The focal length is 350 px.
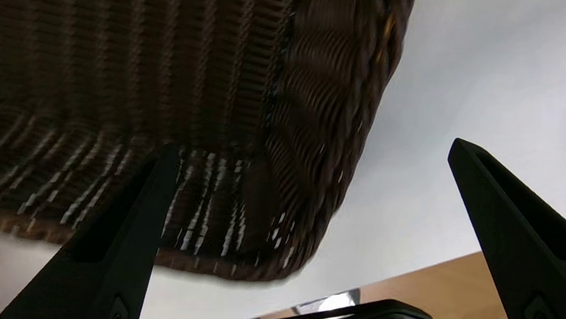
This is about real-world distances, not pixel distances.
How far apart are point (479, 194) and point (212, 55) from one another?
20.4 cm

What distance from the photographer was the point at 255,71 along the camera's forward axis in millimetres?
259

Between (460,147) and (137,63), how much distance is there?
0.228 metres

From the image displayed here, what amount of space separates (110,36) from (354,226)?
0.261m

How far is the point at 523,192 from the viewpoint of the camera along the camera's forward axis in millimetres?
96

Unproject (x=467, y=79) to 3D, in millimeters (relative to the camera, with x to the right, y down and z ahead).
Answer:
(151, -66, 289)

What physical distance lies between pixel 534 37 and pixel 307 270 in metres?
0.282

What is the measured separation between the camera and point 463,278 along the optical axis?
3.853ft

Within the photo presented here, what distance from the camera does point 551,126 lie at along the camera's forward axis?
1.004 feet

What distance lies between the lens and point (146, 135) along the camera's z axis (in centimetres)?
27.9

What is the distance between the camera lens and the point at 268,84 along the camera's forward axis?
0.860ft

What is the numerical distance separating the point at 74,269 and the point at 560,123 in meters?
0.372

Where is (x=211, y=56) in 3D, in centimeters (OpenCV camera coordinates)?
(-5.2, -7.4, 25.6)

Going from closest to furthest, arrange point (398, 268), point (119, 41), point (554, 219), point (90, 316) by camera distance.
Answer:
point (90, 316)
point (554, 219)
point (119, 41)
point (398, 268)

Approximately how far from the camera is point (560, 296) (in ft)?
0.241

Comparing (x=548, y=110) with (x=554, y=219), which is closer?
(x=554, y=219)

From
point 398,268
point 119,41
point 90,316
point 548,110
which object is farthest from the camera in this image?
point 398,268

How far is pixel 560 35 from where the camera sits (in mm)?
278

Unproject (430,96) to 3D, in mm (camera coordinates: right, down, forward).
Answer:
(123, -52, 294)

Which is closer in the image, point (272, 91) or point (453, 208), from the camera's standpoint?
point (272, 91)

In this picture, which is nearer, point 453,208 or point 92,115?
point 92,115

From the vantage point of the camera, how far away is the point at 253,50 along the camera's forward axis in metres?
0.254

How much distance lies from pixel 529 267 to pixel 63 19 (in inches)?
11.75
